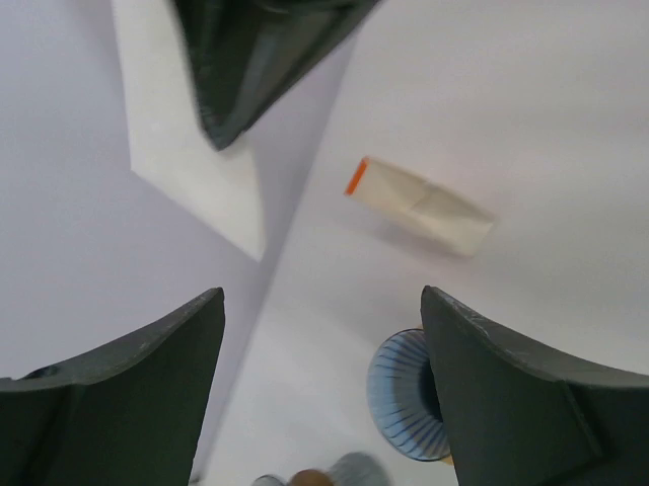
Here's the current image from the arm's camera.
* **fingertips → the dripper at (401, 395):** 9 in
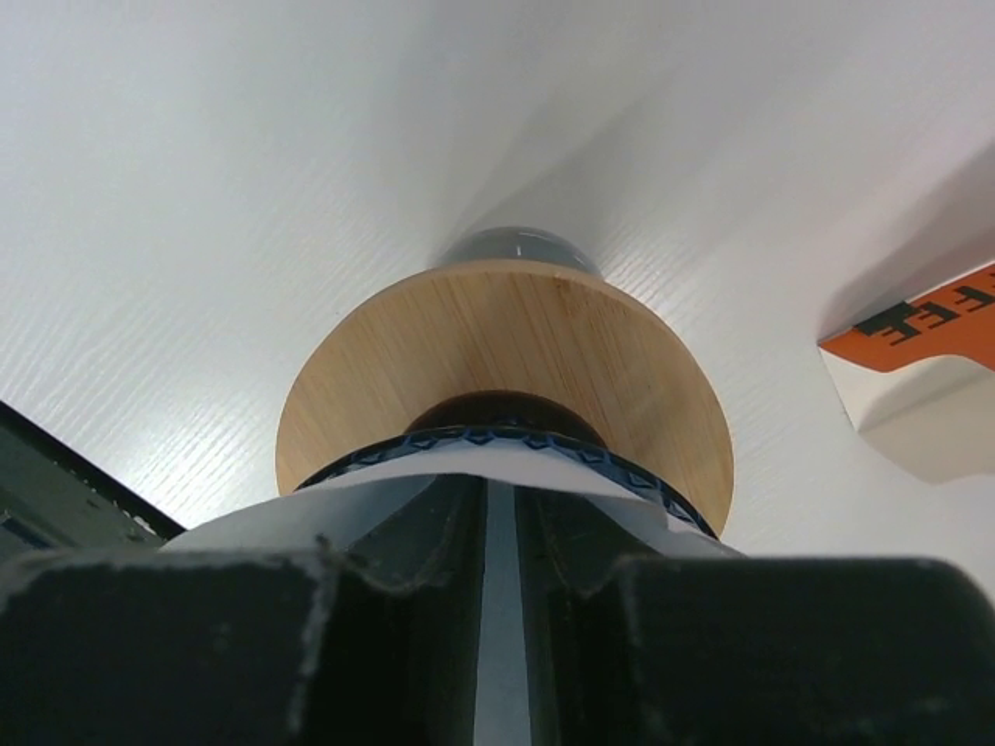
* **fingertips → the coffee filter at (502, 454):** 2 in
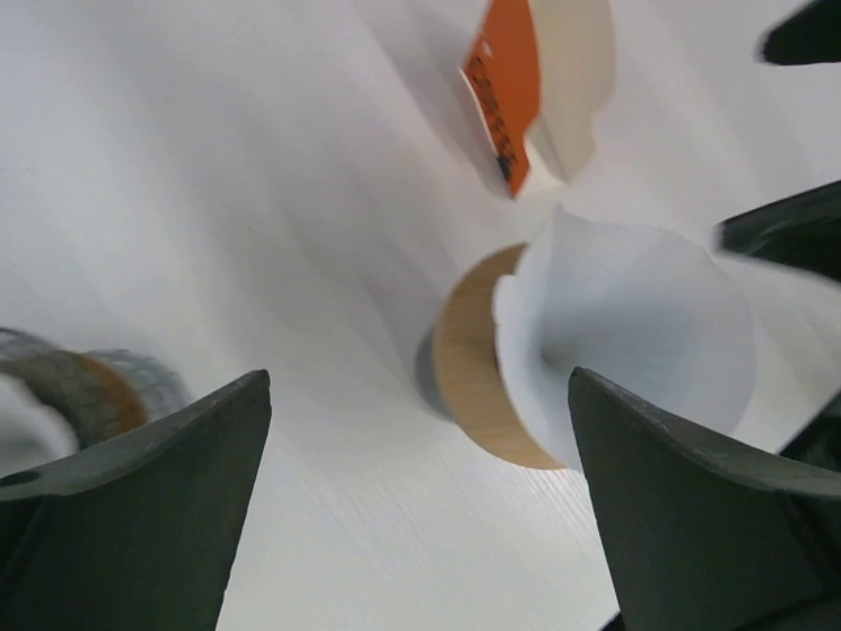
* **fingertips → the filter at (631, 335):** 5 in
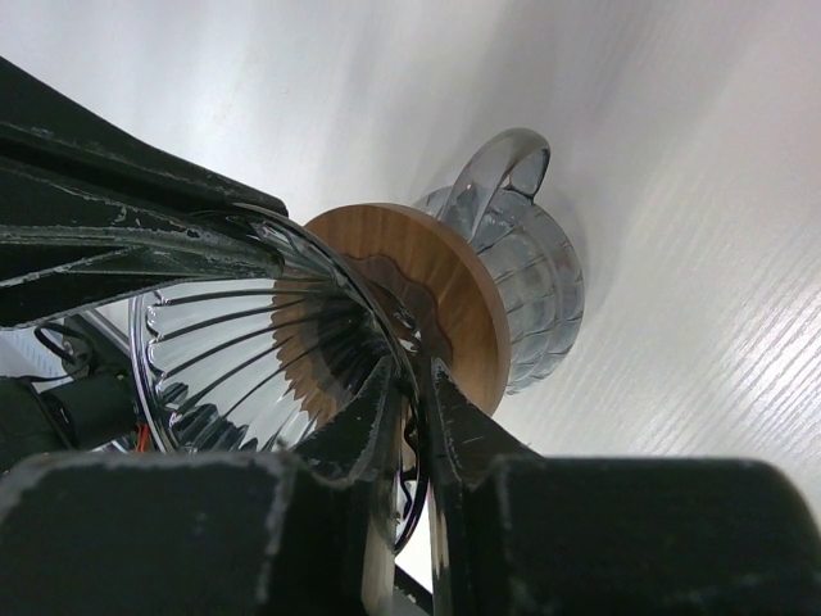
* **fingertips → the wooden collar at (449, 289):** 1 in
